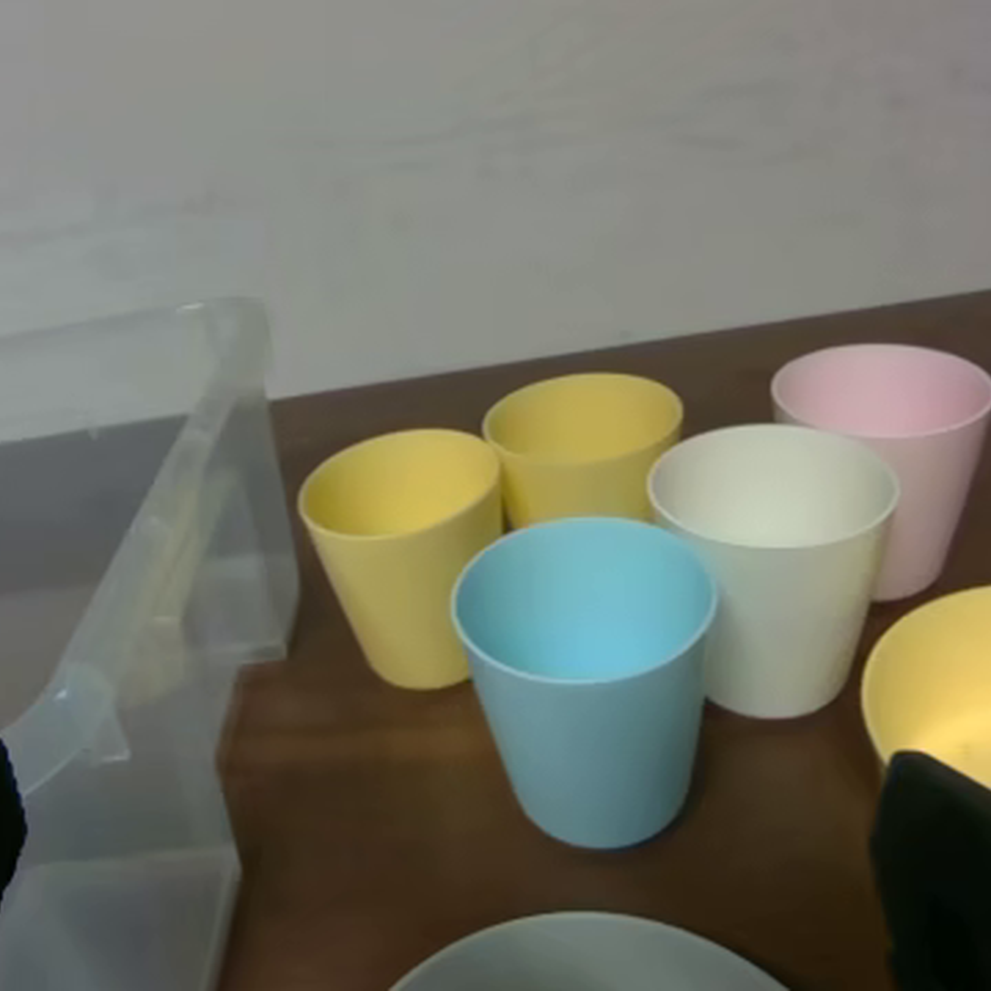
Question: Are the gripper and the blue cup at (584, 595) aligned to within 40 millimeters? Answer in JSON.
Answer: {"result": false}

Question: How far past the fingertips, in the pointing direction, is the blue cup? [mm] Answer in JSON.
Answer: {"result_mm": 179}

